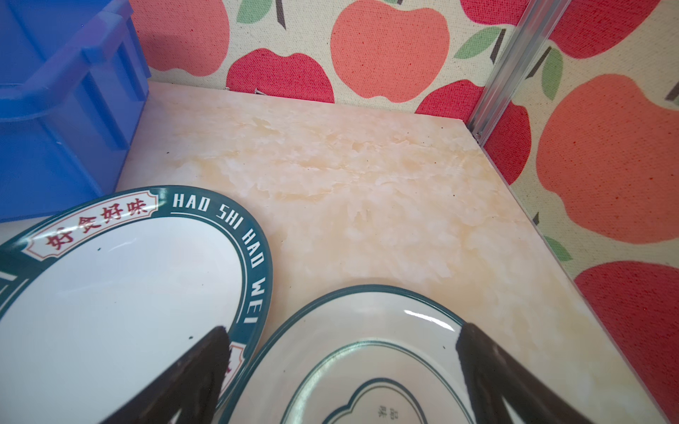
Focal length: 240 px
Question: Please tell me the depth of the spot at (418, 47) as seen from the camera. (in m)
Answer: 0.376 metres

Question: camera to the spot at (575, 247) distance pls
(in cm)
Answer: 28.2 centimetres

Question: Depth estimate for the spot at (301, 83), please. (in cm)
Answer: 40.5 centimetres

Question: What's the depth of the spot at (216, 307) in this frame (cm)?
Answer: 16.0 centimetres

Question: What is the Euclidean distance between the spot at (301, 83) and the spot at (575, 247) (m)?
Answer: 0.442 metres

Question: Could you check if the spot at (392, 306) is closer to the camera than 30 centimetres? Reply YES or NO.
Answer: YES

